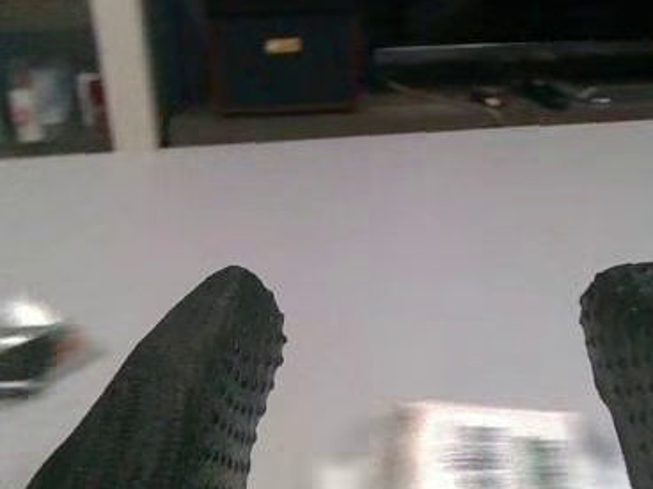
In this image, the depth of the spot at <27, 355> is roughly 32.9 cm.
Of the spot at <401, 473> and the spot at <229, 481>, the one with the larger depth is the spot at <401, 473>.
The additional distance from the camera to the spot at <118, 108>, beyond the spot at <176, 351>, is 99.6 cm.
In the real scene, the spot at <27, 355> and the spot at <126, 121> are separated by 80.1 cm, point to point.
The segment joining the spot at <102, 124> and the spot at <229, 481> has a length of 111.6 cm.
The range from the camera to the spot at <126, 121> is 108.0 cm.
